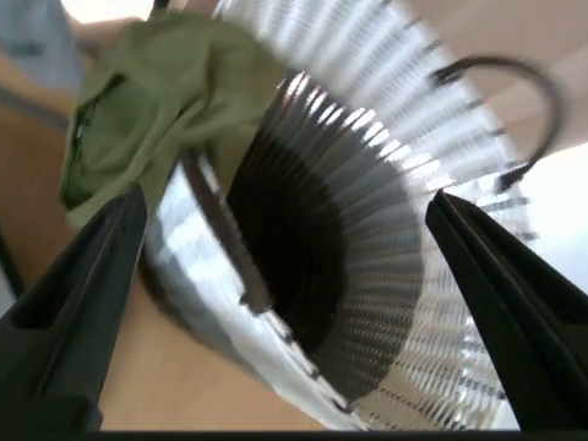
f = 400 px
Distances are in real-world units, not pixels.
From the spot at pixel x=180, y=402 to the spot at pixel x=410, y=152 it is 58.9 centimeters.
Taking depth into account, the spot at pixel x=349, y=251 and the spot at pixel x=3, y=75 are 67.2 centimeters apart.
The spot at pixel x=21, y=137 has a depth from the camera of 64.7 centimeters.
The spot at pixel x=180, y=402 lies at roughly 71.8 centimeters from the camera.
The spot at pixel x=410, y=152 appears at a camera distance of 57.0 centimeters.
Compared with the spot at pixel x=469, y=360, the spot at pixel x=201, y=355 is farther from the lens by 27.1 centimeters.
